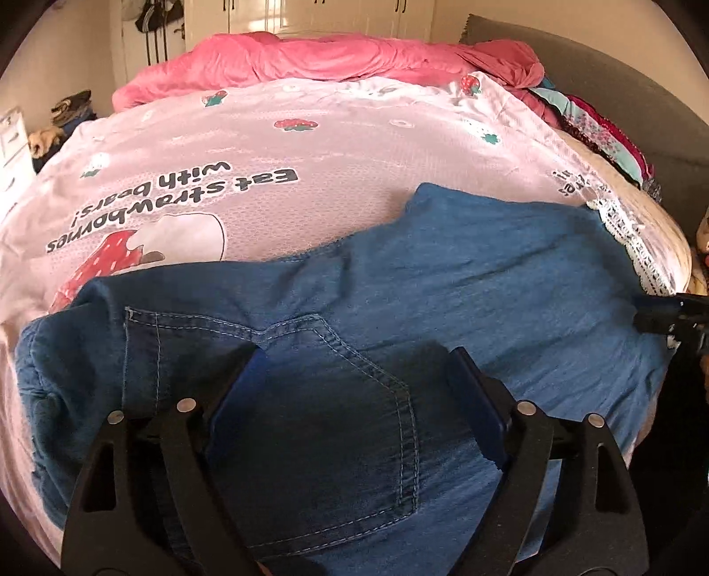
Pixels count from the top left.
**Question:** camera to the stitched back pocket at 319,425 distance pls
It may not be in the frame, in which case answer N/A.
**Answer:** 9.0 centimeters.

**Question:** Where in the image can you see the blue denim pants? It may not be in the frame, in which case answer N/A.
**Answer:** 399,319

**Question:** how far is it point 183,215 to point 471,500
**Answer:** 24.1 centimeters.

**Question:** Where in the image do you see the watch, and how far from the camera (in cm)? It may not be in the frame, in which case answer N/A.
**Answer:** N/A

**Question:** Give me the range from the camera to point 225,484.
**Answer:** 7.1 centimeters.

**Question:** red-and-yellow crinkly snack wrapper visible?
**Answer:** Nope.

